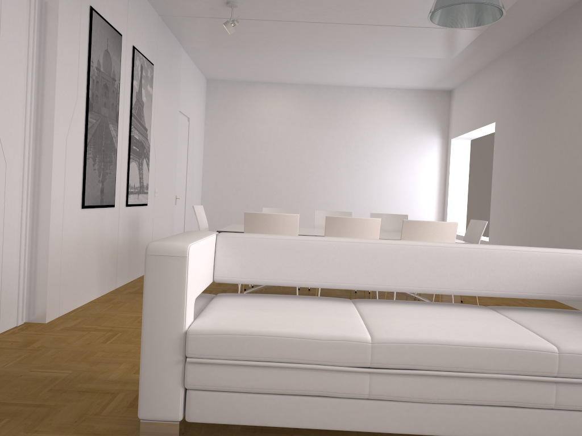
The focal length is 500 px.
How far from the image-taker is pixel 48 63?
3862 millimetres

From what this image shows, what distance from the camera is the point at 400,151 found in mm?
10693

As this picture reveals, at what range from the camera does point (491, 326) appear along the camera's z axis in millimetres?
2271

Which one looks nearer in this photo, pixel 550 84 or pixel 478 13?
pixel 478 13

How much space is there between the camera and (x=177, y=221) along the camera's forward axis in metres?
8.60

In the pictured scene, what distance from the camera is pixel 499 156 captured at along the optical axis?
25.8 ft

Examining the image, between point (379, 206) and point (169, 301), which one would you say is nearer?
point (169, 301)

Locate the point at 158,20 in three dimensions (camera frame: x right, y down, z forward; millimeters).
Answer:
(-1700, -2394, 6453)

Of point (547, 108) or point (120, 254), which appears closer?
point (120, 254)

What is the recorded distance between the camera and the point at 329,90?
10693 mm

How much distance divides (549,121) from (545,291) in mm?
4456

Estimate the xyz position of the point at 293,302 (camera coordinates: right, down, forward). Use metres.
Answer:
(0.01, 0.49, 2.58)

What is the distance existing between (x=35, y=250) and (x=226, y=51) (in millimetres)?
5603

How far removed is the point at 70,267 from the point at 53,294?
334mm

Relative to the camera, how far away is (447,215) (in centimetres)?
1047

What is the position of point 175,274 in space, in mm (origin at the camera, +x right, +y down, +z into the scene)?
(-466, 272, 2039)

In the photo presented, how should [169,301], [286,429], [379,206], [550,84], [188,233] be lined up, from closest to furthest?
1. [169,301]
2. [286,429]
3. [188,233]
4. [550,84]
5. [379,206]

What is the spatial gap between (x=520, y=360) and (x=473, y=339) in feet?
0.65

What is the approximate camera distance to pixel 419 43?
7.07 metres

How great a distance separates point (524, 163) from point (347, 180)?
425cm

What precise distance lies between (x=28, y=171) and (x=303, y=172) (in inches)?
288

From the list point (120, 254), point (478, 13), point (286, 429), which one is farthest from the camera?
point (120, 254)

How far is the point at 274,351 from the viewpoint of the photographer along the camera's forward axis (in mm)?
2028
